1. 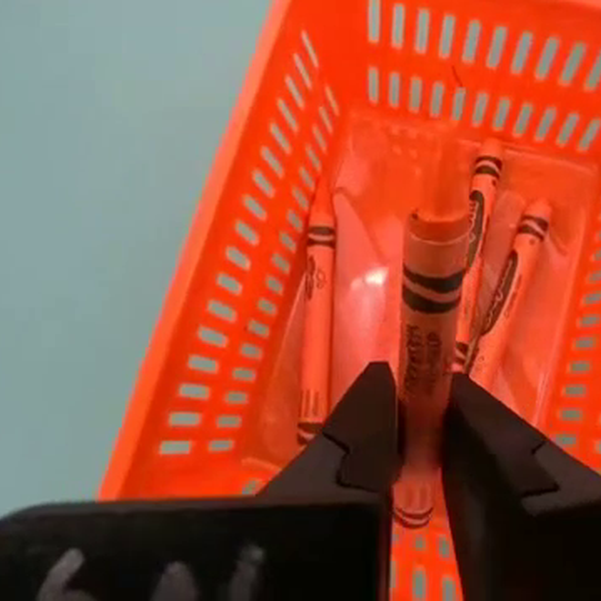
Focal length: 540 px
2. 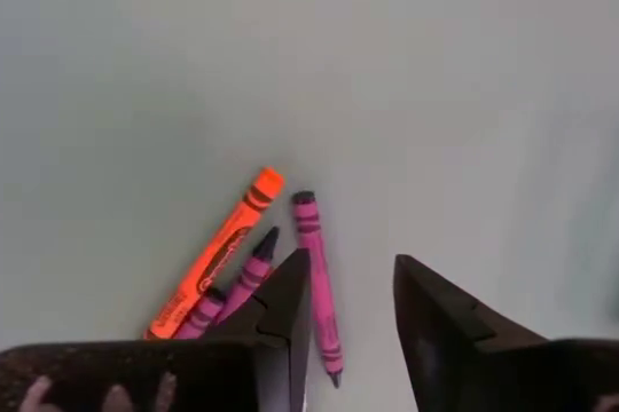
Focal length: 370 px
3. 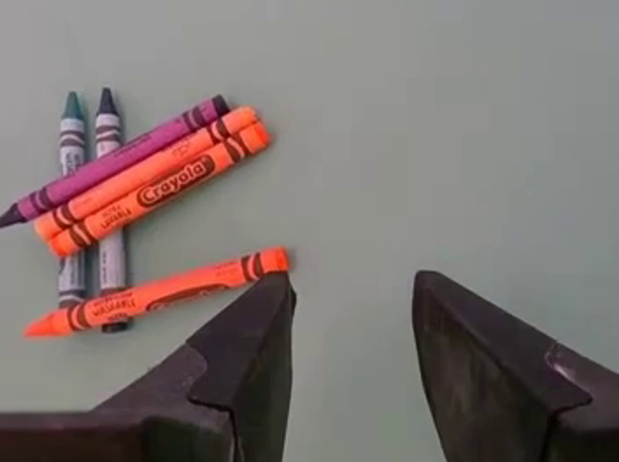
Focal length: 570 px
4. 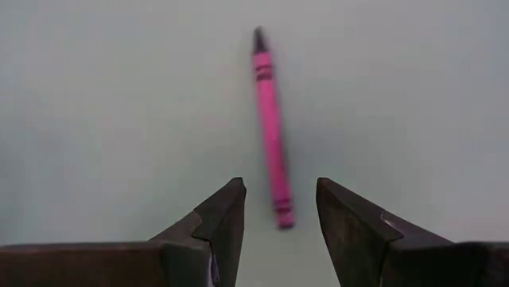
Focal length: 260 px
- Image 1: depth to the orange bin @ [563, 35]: 14.7 cm
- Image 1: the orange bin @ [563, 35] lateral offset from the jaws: 4.3 cm right
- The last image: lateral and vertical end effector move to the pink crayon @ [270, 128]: 0.5 cm left and 2.7 cm up
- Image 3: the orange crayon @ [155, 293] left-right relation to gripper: left
